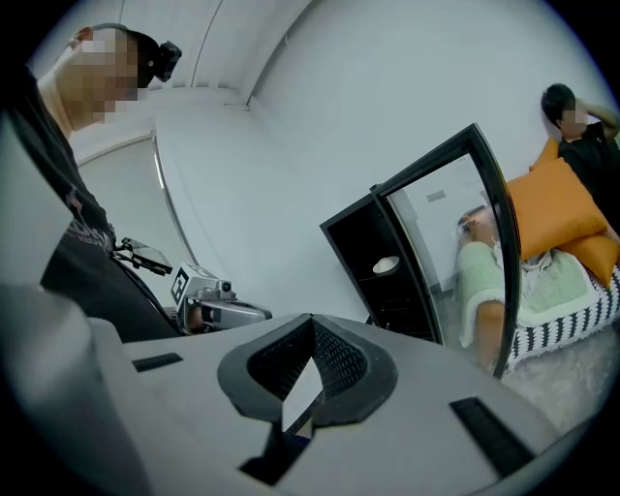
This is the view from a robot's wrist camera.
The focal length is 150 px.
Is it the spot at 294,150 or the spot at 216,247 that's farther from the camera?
The spot at 294,150.
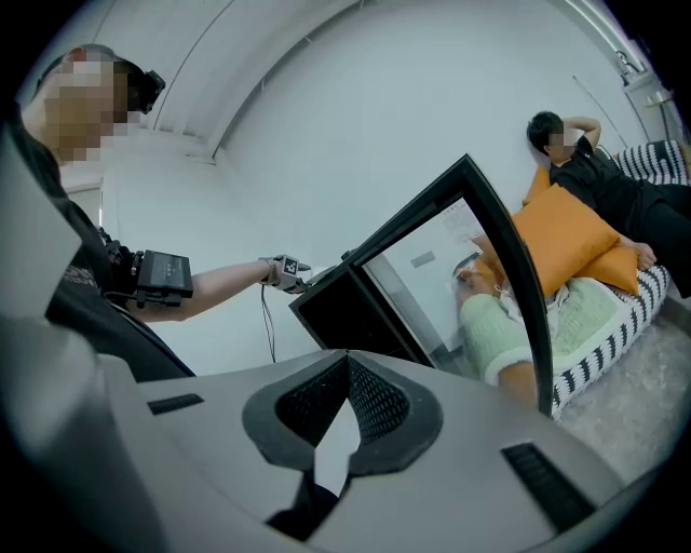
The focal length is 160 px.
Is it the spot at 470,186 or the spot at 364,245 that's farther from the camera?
The spot at 364,245.
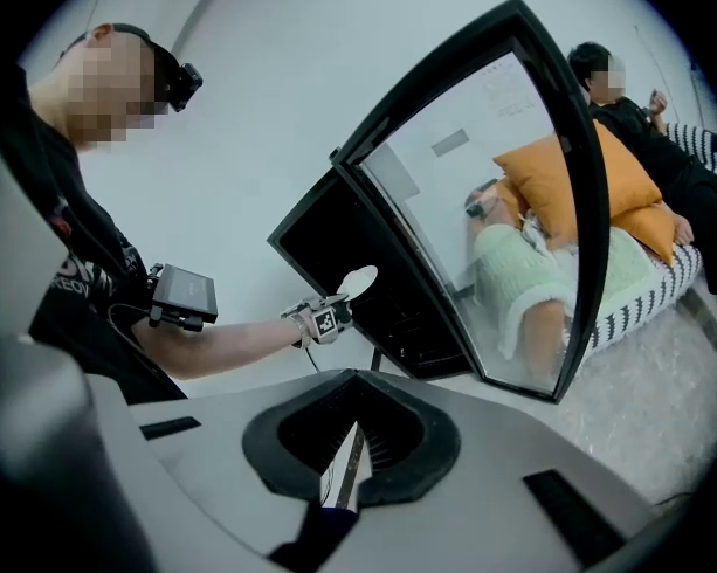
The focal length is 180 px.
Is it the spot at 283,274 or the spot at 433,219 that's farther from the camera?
The spot at 283,274.
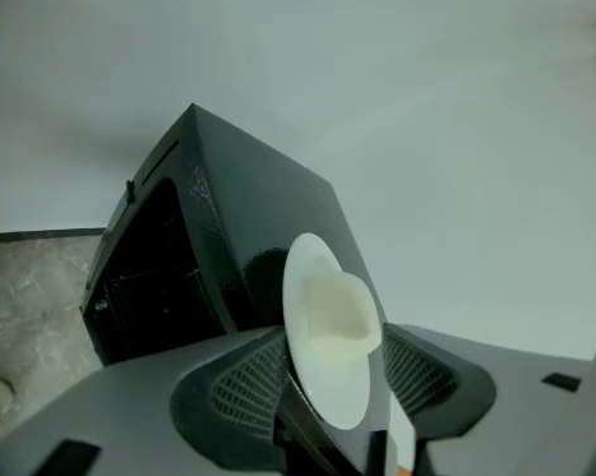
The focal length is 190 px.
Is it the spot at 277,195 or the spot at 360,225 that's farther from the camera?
The spot at 360,225.
